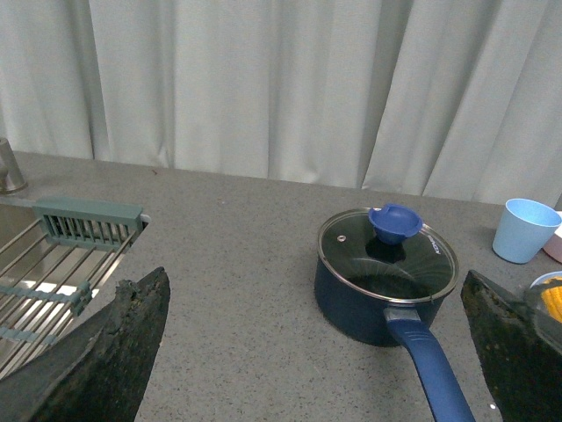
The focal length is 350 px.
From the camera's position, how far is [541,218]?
550 millimetres

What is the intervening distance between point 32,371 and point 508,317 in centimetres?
9.9

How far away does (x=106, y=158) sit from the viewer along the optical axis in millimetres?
779

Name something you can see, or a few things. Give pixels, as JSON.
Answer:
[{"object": "wire rack", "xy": [44, 273]}]

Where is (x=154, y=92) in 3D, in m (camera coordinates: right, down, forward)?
(-0.247, -0.240, 0.679)

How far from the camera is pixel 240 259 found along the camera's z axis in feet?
1.721

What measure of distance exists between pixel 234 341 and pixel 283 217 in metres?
0.269

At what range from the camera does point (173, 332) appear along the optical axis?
1.341 ft

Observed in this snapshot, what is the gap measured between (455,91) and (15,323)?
79.8 cm

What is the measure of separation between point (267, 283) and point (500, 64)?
19.93 inches

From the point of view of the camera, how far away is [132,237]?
606 mm

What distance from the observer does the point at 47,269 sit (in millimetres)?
598

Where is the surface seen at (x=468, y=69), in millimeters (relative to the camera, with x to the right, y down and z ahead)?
(319, -250, 589)

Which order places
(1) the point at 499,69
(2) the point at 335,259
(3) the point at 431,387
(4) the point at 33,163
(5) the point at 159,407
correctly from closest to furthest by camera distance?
1. (3) the point at 431,387
2. (5) the point at 159,407
3. (2) the point at 335,259
4. (1) the point at 499,69
5. (4) the point at 33,163

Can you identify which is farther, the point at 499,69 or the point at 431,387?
the point at 499,69

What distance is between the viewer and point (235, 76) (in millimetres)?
630

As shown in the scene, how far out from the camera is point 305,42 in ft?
1.955

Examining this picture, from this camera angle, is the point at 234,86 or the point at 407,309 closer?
the point at 407,309
